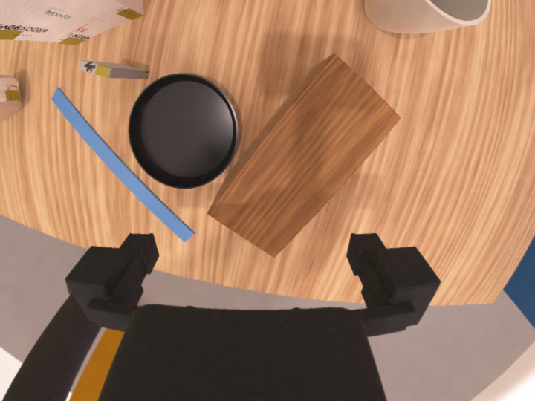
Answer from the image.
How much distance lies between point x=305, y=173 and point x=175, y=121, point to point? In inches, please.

4.6

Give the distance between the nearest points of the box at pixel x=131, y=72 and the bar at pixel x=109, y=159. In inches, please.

2.3

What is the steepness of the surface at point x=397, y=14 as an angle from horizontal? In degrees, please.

85

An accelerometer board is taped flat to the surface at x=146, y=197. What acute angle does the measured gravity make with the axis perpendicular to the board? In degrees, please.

0

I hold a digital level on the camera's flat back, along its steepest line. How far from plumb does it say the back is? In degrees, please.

66

